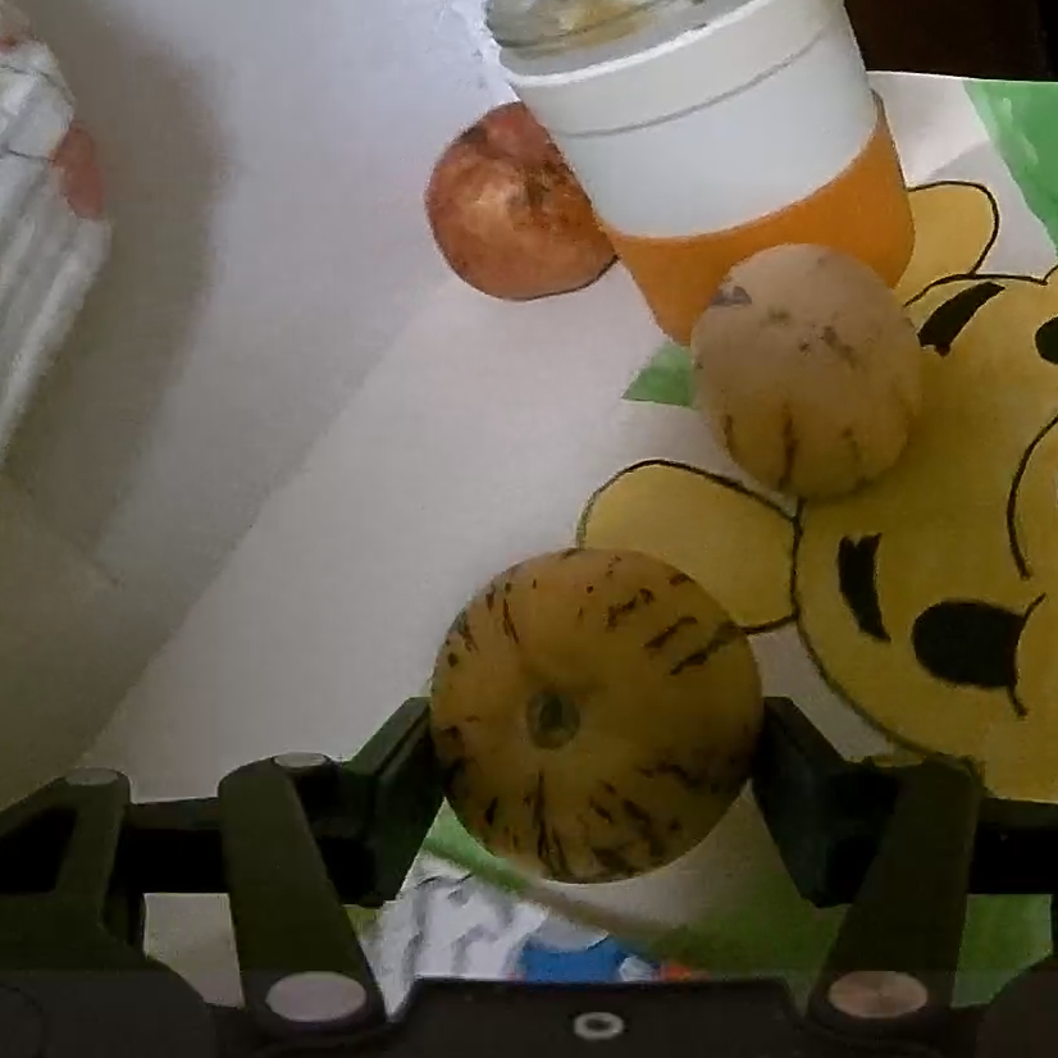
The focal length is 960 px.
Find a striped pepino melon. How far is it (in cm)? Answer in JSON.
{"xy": [596, 717], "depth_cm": 11.6}
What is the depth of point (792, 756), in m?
0.112
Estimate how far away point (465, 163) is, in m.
0.276
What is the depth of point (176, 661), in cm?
26.6
